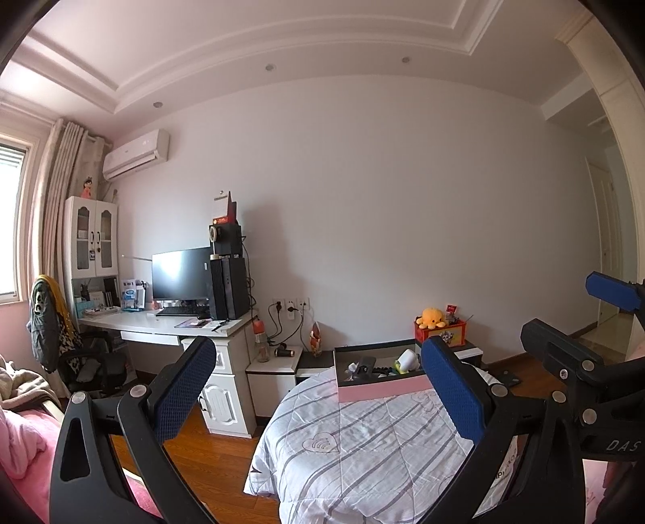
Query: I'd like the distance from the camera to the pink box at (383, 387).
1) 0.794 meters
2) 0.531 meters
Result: 2
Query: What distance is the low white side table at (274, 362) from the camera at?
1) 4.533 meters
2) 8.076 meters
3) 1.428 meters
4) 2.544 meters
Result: 3
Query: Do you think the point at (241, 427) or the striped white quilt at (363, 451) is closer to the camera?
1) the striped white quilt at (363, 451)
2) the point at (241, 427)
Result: 1
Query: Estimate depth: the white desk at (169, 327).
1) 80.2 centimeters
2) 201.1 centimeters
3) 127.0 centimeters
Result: 3
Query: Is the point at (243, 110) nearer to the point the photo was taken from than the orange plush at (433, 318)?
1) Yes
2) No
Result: 2
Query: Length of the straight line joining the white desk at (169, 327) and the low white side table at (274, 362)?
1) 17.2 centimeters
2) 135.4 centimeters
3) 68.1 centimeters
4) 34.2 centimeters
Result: 3
